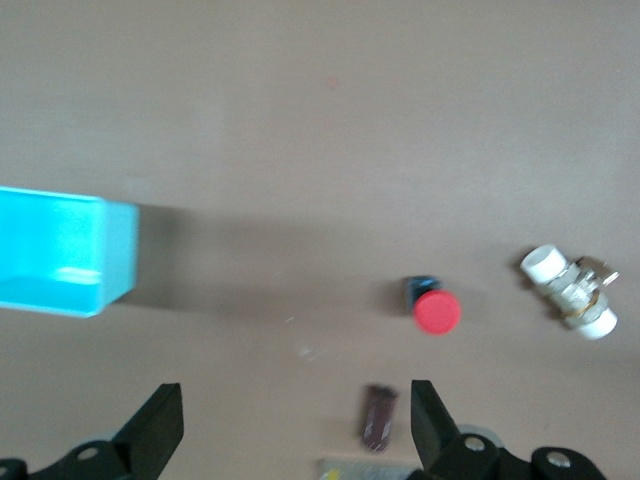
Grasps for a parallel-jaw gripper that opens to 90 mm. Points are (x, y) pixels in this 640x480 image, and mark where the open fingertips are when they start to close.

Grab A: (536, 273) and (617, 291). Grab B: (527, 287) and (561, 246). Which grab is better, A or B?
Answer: B

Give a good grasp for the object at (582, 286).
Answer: [[542, 308], [611, 255]]

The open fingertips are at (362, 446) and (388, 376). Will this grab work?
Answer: Yes

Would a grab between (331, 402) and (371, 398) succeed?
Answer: No

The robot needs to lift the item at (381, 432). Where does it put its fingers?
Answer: [[357, 409], [399, 418]]

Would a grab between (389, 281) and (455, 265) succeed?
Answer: No

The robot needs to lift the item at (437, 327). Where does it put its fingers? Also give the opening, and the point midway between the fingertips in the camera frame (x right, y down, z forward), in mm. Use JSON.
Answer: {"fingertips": [[404, 322], [455, 283]], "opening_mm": 60, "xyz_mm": [100, 55, 364]}

